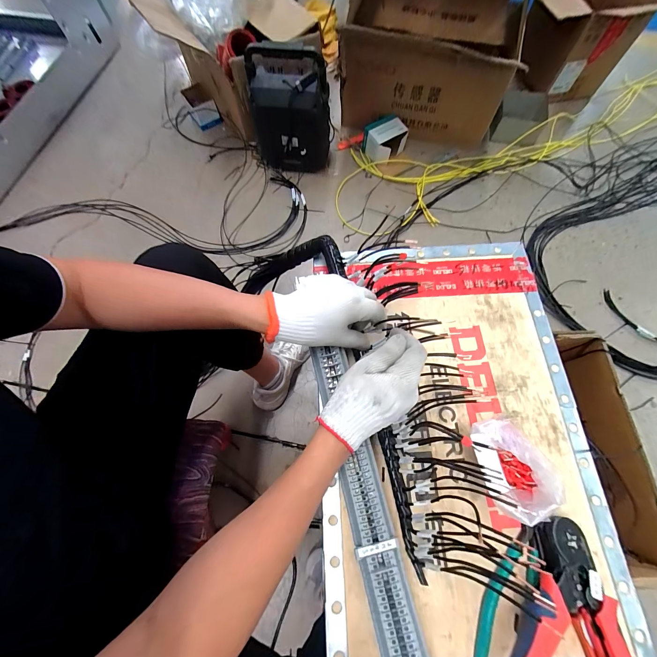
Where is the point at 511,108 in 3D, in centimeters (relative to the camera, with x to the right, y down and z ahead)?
(72.0, -86.6, 114.0)

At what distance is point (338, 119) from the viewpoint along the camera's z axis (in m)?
1.128

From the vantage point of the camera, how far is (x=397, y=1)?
97.5 centimetres

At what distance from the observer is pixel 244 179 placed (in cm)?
102.1

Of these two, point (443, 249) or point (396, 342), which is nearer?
point (396, 342)

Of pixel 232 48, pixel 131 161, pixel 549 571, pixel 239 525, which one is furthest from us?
pixel 131 161

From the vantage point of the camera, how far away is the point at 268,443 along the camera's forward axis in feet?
2.410

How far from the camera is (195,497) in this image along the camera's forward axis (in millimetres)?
452

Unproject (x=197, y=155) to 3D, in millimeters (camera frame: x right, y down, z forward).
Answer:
(-483, -639, 1067)

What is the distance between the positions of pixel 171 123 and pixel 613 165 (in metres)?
1.640

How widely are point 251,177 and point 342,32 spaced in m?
0.469

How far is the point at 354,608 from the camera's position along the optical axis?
0.310 m

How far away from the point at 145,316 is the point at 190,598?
9.82 inches

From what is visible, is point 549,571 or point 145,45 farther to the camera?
point 145,45

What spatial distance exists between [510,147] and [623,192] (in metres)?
0.423

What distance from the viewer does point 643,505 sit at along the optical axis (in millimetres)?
482

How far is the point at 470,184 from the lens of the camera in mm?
1021

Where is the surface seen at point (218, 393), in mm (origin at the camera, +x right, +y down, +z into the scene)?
(-296, 174, 775)

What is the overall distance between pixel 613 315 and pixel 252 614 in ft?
3.725

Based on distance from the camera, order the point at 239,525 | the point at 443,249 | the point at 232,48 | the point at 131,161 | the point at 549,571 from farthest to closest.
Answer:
the point at 131,161
the point at 232,48
the point at 443,249
the point at 549,571
the point at 239,525

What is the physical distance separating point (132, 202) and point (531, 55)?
153.1 centimetres

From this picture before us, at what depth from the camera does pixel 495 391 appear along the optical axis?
0.379m
